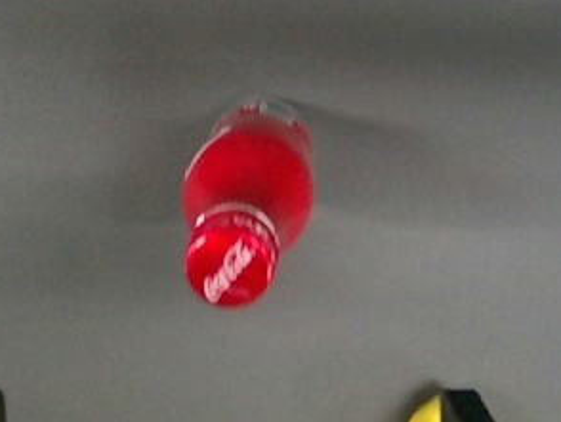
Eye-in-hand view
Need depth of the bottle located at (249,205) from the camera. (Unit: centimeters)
24cm
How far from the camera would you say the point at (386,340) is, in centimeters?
42cm
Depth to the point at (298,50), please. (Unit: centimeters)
37cm
